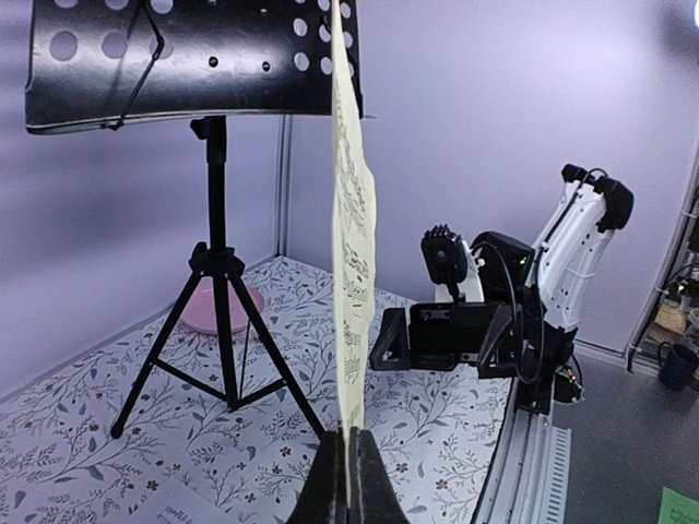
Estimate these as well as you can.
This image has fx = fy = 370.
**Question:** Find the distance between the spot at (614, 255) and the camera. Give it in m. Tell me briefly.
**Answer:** 0.693 metres from the camera.

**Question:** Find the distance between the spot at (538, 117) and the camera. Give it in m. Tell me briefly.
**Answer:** 0.692 metres from the camera.

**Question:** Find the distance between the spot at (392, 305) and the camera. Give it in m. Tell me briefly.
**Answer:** 0.901 metres from the camera.

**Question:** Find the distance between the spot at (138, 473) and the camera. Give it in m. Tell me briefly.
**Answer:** 0.399 metres from the camera.

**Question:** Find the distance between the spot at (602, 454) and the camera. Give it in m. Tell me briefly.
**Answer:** 0.473 metres from the camera.

